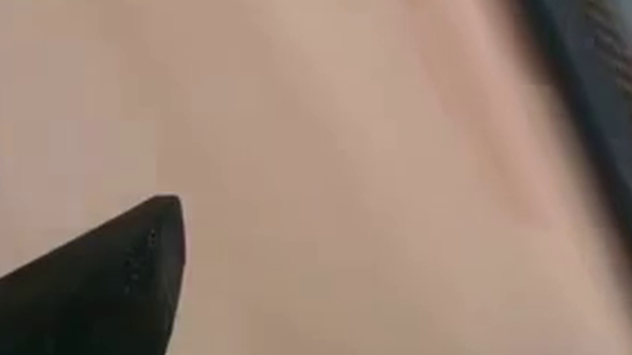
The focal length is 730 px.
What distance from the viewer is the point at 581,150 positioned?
39.6 cm

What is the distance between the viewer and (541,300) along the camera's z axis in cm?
30.5

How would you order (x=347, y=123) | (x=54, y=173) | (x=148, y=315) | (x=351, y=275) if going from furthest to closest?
1. (x=347, y=123)
2. (x=351, y=275)
3. (x=54, y=173)
4. (x=148, y=315)

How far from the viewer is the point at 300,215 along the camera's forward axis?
285mm

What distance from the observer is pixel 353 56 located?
0.319m

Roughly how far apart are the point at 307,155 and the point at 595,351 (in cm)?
14.6

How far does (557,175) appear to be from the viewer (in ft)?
1.264

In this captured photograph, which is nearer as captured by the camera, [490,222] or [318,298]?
[318,298]

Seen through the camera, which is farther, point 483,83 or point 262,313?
point 483,83

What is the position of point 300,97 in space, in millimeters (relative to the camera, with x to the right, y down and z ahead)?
(-6, -34, 303)

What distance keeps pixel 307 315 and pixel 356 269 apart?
0.027 meters

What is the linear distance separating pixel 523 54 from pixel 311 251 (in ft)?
0.664

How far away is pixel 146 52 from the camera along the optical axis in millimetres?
288

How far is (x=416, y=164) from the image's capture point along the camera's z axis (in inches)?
12.17

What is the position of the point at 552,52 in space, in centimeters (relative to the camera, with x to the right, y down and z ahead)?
(13.7, -7.2, 40.6)

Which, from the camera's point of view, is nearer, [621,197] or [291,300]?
[291,300]

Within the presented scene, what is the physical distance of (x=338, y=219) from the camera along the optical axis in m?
0.289

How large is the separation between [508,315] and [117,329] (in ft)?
0.778

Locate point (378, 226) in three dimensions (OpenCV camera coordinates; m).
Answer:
(0.026, 0.019, 0.294)

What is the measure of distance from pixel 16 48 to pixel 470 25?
242 millimetres

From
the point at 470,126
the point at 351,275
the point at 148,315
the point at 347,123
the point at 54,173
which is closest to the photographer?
the point at 148,315

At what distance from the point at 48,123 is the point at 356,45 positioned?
132 millimetres

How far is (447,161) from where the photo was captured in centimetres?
31.4
